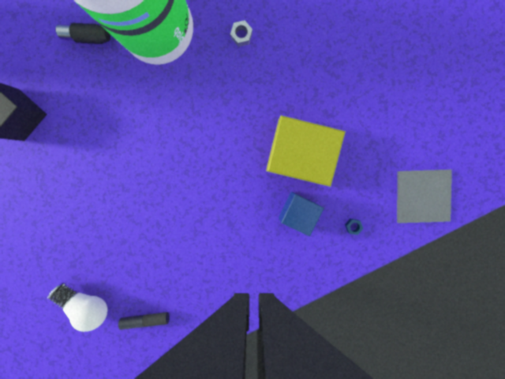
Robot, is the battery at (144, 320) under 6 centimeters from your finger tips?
No
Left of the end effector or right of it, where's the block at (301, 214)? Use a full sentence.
From the hand's current position, the block at (301, 214) is to the right.
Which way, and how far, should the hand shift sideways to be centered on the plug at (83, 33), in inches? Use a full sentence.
The lateral move that lines the hand up with the plug at (83, 33) is 5.5 inches to the left.
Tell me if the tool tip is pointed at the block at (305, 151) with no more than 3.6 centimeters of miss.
No
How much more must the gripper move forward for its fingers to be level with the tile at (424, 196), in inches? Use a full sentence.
For the fingertips to be even with the tile at (424, 196), the arm must advance 4.4 inches.
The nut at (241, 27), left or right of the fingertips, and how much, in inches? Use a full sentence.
Relative to the jaws, the side-to-side position of the nut at (241, 27) is 0.4 inches to the left.
